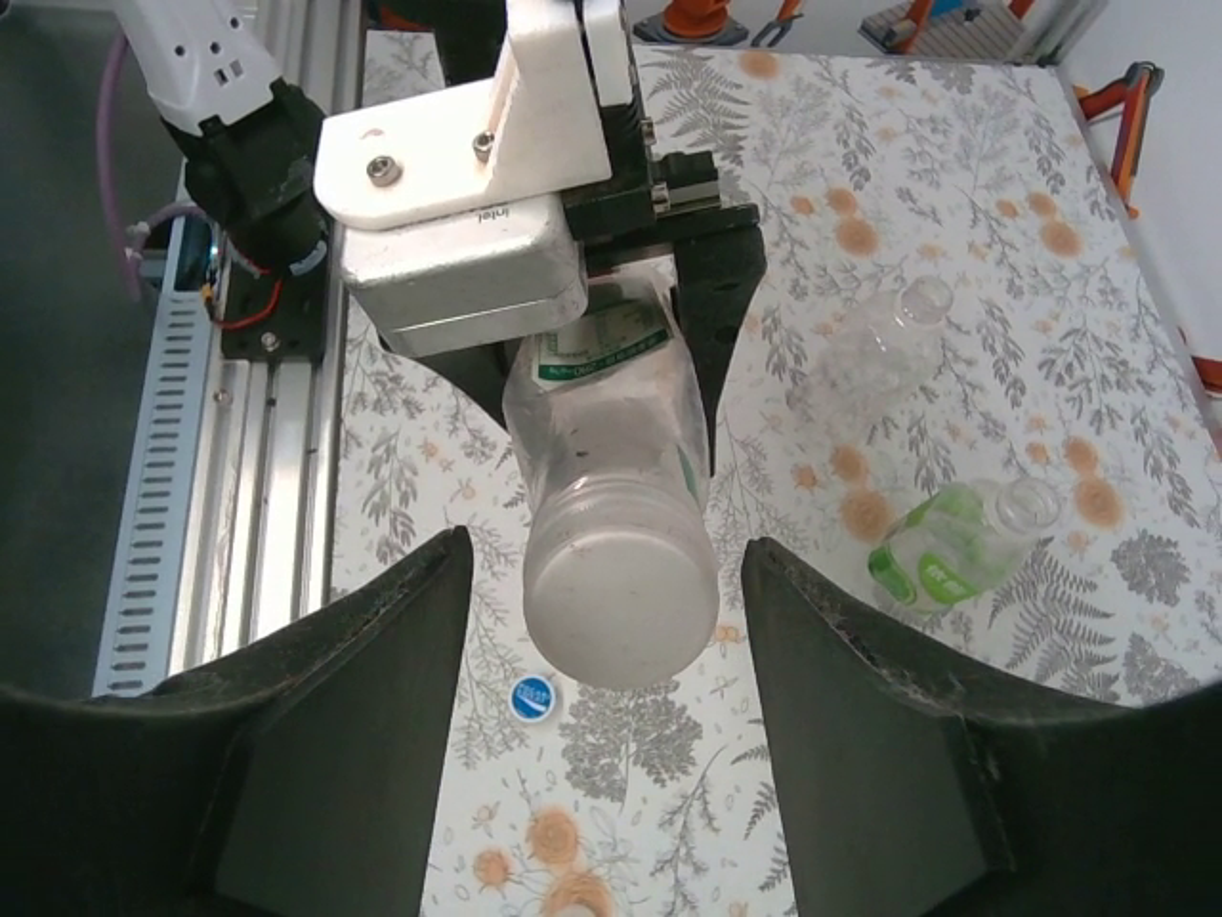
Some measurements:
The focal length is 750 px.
Poking the blue cap at x=537, y=702 so it drifts away from the green-tinted bottle at x=949, y=545: right or left side, as the camera sees it? Return JSON.
=> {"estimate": "right"}
If the camera may only move in a straight line, which of the green-tinted bottle at x=949, y=545 or the white cap at x=615, y=608 is the longer trip to bump? Return JSON.
=> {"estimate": "the green-tinted bottle"}
With only the camera's flash lighting them and equally reflective surfaces, which should I tell someone will look dimmer, the white cap at x=615, y=608 or the blue cap at x=537, y=702? Return JSON.
=> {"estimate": "the blue cap"}
If a visual-servo error is the blue cap at x=537, y=702's pixel position minus the green-tinted bottle at x=949, y=545's, does the x part of that error point right or left? Return JSON.
=> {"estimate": "left"}
